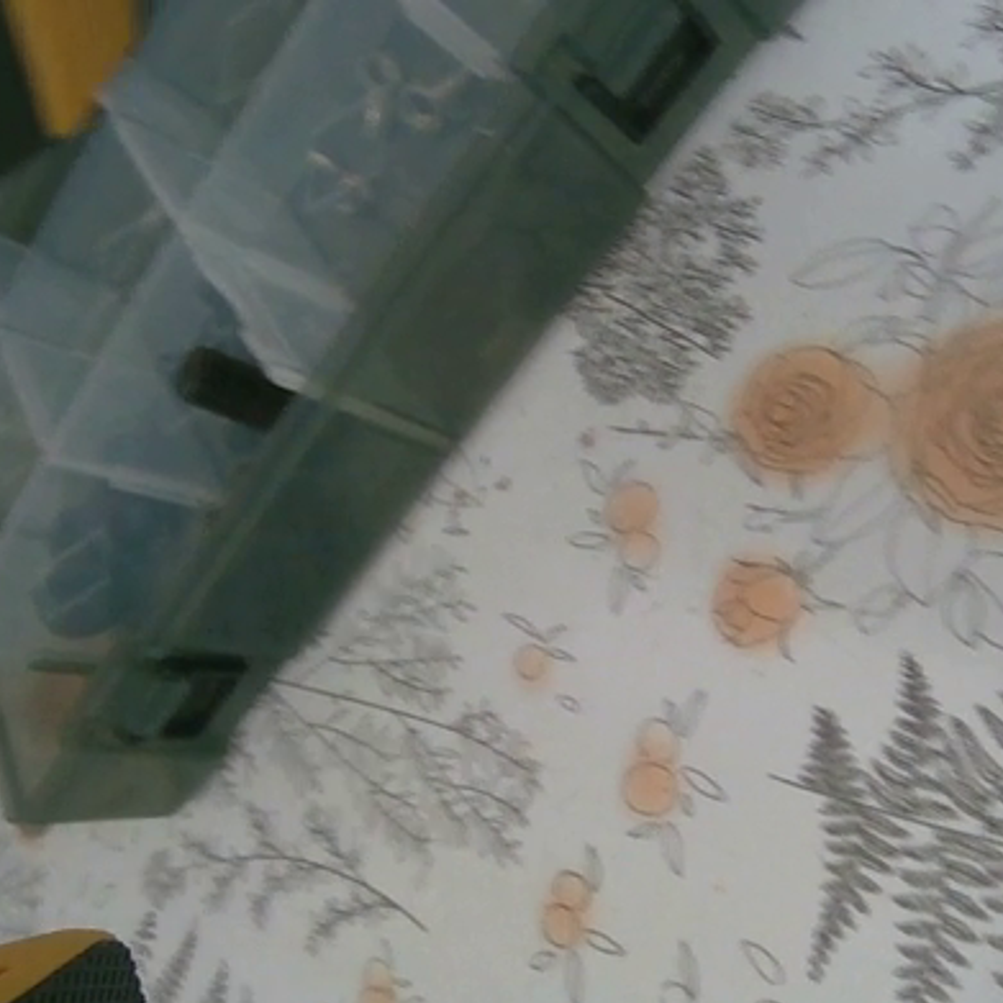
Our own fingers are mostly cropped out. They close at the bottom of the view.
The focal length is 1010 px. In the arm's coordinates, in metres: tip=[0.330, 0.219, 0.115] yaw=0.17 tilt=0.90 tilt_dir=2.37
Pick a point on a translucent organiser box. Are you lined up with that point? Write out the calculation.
Translucent organiser box: pixel (116, 365)
Where the gripper would land if lowered vertically: (970, 920)
Gap right in the image ≈ -0.182 m
Gap up in the image ≈ 0.131 m
Image right, in the arm's axes = (cos(yaw), sin(yaw)) = (cos(0.17), sin(0.17)) = (0.986, 0.169)
Image up, in the arm's axes = (-sin(yaw), cos(yaw)) = (-0.169, 0.986)
Move = gap right · image right + gap up · image up = -0.182 · (0.986, 0.169) + 0.131 · (-0.169, 0.986) = (-0.202, 0.098) m
Target = tip + move = (0.330, 0.219) + (-0.202, 0.098) = (0.128, 0.317) m
Length of the move = √((-0.202)² + 0.098²) = 0.225 m
Lined up (within 0.02 m)? 0.225 ≥ 0.02, so no
